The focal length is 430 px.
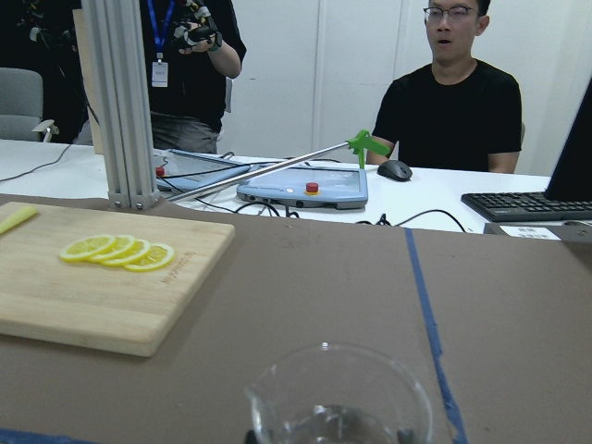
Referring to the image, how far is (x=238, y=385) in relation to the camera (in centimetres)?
33.2

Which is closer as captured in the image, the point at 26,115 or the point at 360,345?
the point at 360,345

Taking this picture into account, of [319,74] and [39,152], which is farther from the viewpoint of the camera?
[319,74]

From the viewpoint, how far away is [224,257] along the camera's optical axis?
1.692 feet

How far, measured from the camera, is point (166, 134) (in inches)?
60.63

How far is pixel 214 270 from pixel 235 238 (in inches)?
3.36

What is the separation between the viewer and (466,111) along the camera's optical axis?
1396 mm

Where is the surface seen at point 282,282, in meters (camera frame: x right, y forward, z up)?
(-0.016, 0.469, -0.068)

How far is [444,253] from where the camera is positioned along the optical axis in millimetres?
546

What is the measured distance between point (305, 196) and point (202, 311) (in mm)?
542

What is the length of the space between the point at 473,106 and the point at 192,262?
48.00 inches

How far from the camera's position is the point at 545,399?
1.083 ft

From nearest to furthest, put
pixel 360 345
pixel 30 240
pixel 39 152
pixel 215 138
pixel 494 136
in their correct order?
1. pixel 360 345
2. pixel 30 240
3. pixel 39 152
4. pixel 494 136
5. pixel 215 138

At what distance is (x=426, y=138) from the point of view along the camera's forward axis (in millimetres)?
1470

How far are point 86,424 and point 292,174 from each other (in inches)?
32.39

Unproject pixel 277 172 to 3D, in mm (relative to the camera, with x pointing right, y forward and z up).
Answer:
(-50, 1073, 121)

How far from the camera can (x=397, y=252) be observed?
1.792 ft

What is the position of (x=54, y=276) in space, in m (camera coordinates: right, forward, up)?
(-0.245, 0.430, -0.056)

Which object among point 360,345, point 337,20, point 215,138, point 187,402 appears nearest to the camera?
point 187,402

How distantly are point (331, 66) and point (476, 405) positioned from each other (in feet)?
7.376

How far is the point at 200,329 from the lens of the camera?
39.1cm

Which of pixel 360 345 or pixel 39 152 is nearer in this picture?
pixel 360 345

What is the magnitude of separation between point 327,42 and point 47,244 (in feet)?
6.918
